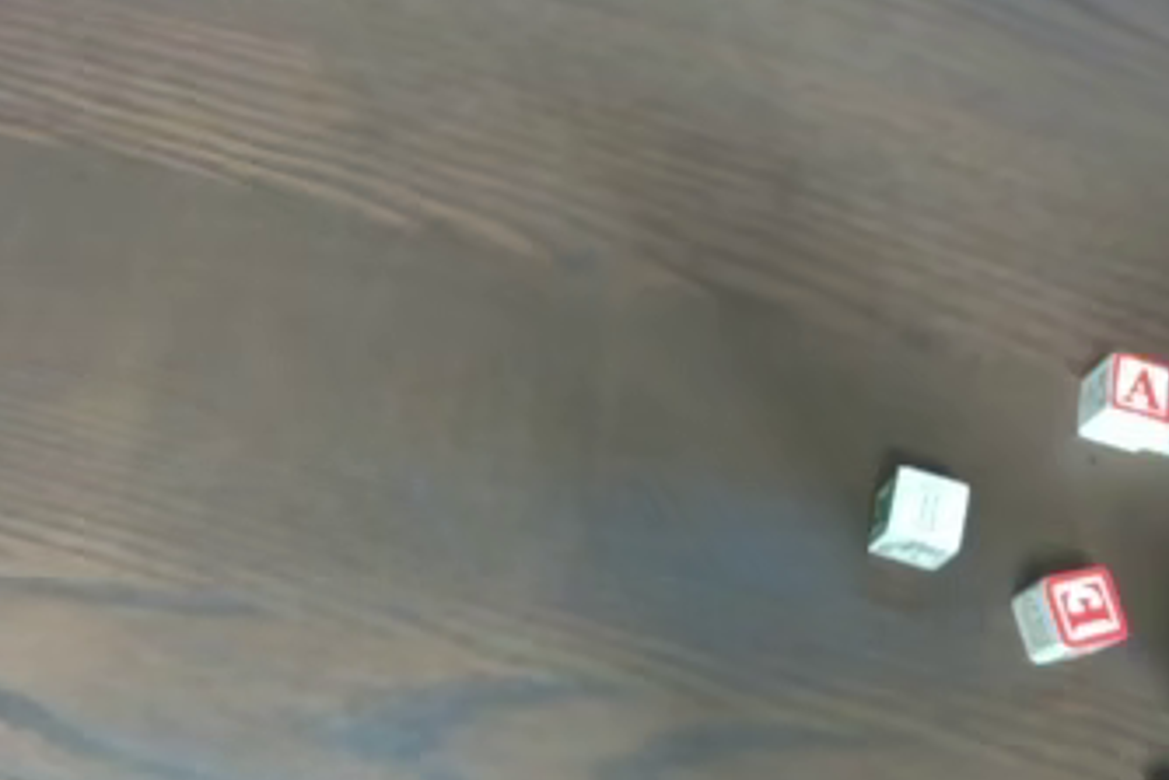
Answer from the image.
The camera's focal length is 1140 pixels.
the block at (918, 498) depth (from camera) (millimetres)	458
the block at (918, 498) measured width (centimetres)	3
